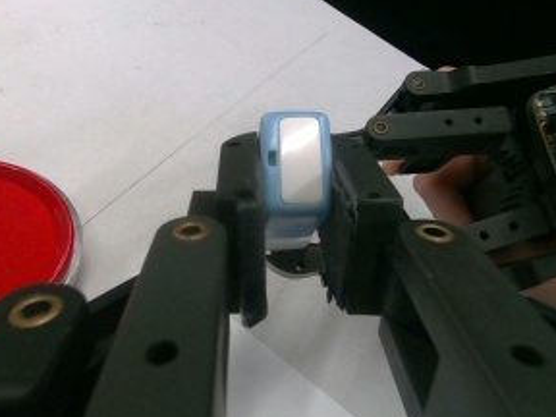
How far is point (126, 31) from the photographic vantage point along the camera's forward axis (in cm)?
27.9

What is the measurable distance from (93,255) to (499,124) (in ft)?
0.549

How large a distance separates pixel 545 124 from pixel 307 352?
13.1 cm

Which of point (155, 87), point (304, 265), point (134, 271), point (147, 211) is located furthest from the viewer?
point (155, 87)

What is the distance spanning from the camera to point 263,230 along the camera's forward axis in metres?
0.088

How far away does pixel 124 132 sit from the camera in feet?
0.746

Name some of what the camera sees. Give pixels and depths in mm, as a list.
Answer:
- small blue-and-white block [294,176]: 102 mm

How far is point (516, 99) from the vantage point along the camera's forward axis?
15.5 cm

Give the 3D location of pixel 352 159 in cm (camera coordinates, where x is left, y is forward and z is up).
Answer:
(-1.8, 10.3, 1.2)

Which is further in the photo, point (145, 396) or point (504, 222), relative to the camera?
point (504, 222)

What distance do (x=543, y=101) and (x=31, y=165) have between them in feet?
0.693

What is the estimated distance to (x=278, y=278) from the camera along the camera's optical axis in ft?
0.696

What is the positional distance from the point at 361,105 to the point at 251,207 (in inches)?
10.92

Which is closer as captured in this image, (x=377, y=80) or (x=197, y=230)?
(x=197, y=230)

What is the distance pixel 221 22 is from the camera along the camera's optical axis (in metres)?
0.332

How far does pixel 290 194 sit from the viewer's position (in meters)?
0.101

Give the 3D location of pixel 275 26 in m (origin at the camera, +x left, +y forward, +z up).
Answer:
(0.003, 0.363, 0.158)

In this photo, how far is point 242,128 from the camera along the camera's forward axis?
269mm
